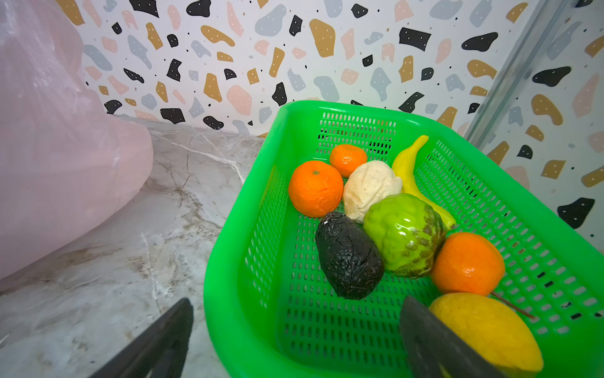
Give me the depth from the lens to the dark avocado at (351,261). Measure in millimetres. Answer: Close to 177 millimetres.
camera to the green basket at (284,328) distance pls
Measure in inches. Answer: I'd estimate 7.1 inches.
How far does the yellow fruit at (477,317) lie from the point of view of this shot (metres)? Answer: I'd estimate 0.145 metres.
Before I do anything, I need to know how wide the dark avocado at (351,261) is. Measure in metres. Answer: I'd say 0.051 metres.
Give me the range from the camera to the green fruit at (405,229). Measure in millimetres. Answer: It's about 191 millimetres away.
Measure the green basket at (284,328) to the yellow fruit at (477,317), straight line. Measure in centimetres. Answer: Around 14.2 centimetres, point to point.
